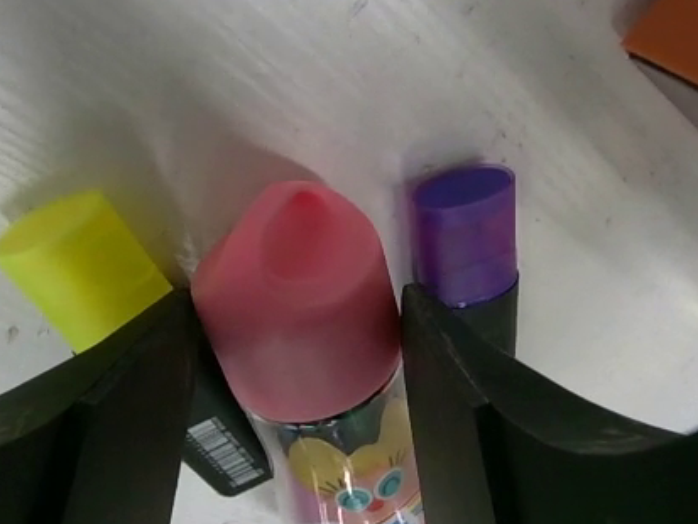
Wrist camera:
L/R of the purple-capped marker at (463, 207) w.r.t. gripper: right
depth of the purple-capped marker at (463, 207) (mm): 155
